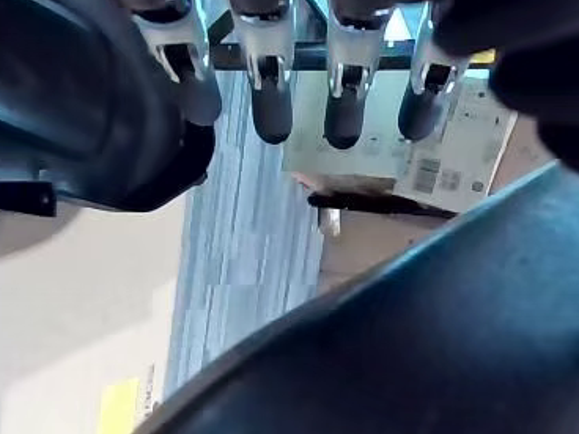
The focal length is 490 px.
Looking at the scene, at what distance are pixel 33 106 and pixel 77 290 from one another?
105mm

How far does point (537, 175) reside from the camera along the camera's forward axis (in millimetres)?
94

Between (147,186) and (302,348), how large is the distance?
0.281 m

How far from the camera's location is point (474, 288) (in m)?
0.062

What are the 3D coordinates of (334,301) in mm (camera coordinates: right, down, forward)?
(5, 10, 58)

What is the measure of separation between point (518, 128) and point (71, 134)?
1278mm

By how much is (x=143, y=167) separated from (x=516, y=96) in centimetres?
28.0

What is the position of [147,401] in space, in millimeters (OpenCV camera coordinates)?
(-108, 140, 358)

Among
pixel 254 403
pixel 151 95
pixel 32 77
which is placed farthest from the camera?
pixel 151 95

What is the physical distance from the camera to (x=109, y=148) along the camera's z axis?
28.6 centimetres

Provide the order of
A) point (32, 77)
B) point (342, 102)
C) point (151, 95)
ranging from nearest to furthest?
1. point (342, 102)
2. point (32, 77)
3. point (151, 95)

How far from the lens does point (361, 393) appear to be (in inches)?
1.91

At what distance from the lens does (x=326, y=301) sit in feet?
0.197

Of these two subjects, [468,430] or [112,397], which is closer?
[468,430]

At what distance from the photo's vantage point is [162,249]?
14.09 inches

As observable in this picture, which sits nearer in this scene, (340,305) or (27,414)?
(340,305)

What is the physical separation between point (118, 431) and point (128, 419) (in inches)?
0.41

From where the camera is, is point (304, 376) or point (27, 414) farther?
point (27, 414)

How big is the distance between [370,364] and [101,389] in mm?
314

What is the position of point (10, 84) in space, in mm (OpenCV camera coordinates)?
(-123, -57, 234)

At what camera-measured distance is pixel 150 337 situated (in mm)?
355

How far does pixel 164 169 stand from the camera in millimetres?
325

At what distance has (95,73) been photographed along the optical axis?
0.883 ft
